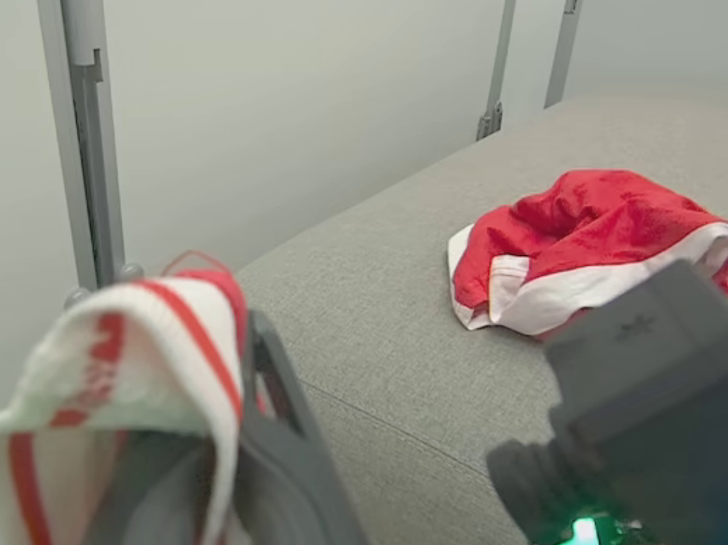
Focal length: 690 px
Prompt: How far is the surface at (673, 406) from where the picture was taken? (in centimetres)
Response: 9.1 centimetres

Prompt: distance camera the cushion near (380, 320)
(in centimetres)
Response: 51.9 centimetres

Prompt: distance from camera to the surface at (553, 222)? (in centimetres)
Response: 54.1 centimetres

Prompt: Could you estimate how far the surface at (421, 94) is from the camera? (in centimetres)
Response: 128.9 centimetres

